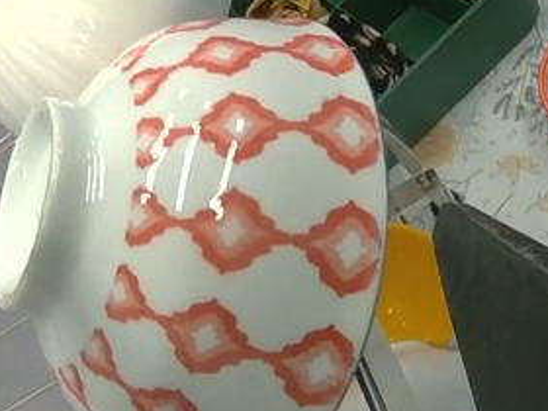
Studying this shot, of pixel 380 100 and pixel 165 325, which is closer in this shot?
pixel 165 325

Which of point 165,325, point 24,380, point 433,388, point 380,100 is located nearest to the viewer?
point 165,325

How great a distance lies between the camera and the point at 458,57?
1.908ft

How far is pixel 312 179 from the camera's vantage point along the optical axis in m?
0.149

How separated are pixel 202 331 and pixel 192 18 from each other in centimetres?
11.2

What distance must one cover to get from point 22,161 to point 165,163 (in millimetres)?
48

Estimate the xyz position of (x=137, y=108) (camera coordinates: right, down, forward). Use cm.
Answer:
(-2.8, -2.0, 15.7)

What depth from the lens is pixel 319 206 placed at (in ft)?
0.486

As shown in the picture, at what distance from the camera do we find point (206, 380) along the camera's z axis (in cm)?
14.9

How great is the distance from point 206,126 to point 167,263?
28mm

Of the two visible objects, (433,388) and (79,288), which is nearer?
(79,288)

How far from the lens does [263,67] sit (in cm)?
15.9

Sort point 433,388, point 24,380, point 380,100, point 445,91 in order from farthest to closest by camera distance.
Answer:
1. point 24,380
2. point 445,91
3. point 380,100
4. point 433,388

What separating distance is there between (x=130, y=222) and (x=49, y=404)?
0.566m

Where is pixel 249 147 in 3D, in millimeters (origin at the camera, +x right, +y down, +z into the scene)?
(-5, -11, 148)

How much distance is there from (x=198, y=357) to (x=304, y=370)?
0.020 metres

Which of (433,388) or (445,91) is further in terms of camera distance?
(445,91)

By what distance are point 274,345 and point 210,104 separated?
0.158 feet

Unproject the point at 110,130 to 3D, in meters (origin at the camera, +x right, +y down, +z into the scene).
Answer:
(-0.034, -0.016, 0.158)

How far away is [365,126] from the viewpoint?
0.157 m

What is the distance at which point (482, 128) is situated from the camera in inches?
23.90

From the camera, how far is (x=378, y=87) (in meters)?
0.593

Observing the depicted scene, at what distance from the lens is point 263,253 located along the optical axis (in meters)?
0.145
